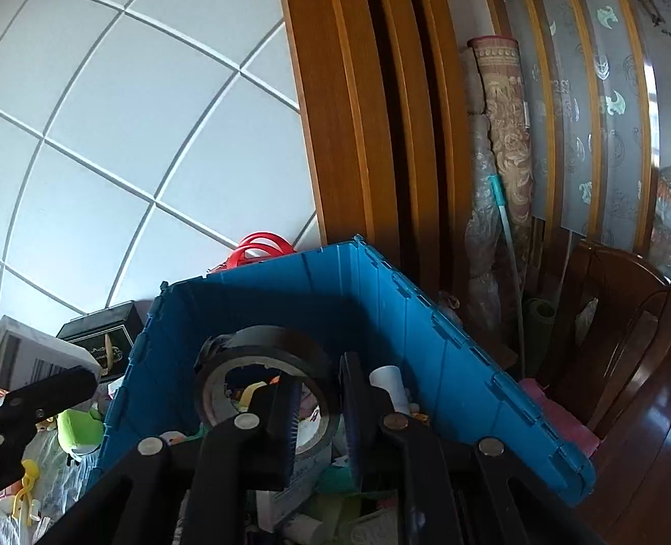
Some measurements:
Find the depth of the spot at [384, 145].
76.1 centimeters
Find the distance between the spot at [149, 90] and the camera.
62.0 centimeters
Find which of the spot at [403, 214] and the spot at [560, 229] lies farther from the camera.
the spot at [560, 229]
